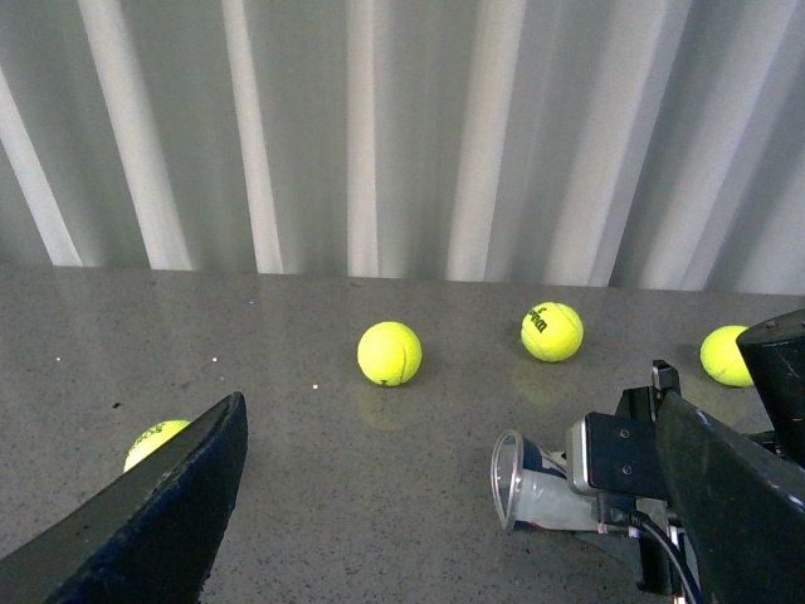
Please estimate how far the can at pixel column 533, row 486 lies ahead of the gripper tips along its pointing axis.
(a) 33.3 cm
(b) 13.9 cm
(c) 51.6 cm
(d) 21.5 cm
(b)
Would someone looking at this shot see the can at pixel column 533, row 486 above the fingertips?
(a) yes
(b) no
(b)
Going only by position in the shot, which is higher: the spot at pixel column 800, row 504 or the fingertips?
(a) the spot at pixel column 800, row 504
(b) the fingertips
(b)
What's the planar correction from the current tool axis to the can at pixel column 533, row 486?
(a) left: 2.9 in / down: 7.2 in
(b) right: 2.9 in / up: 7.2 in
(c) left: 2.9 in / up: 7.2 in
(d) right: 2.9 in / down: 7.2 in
(d)
